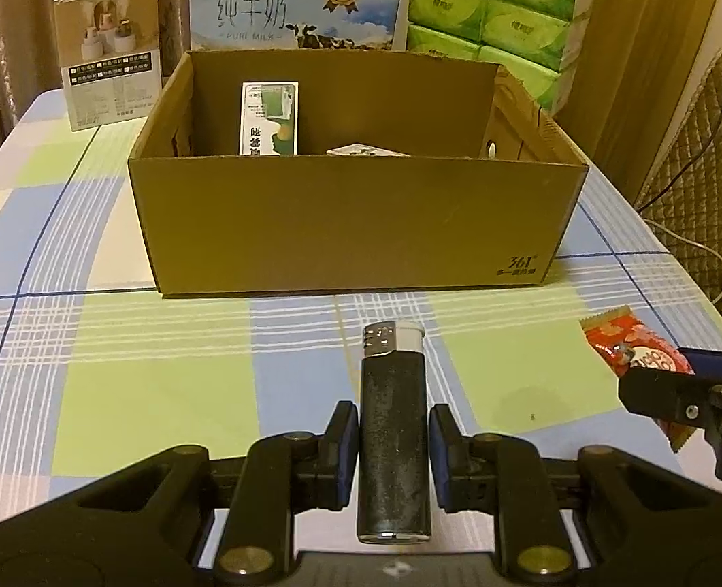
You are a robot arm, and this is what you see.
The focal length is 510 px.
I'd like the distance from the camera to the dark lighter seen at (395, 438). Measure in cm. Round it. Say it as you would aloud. Fourteen centimetres.
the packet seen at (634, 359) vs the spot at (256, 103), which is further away The spot at (256, 103).
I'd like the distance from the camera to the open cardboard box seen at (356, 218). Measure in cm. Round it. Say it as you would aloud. Thirty-six centimetres.
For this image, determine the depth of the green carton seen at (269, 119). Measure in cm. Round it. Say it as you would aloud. Forty-six centimetres.
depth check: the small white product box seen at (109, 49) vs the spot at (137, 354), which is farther The small white product box seen at (109, 49).
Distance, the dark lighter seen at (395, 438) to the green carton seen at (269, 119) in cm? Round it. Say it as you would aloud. Thirty-nine centimetres.
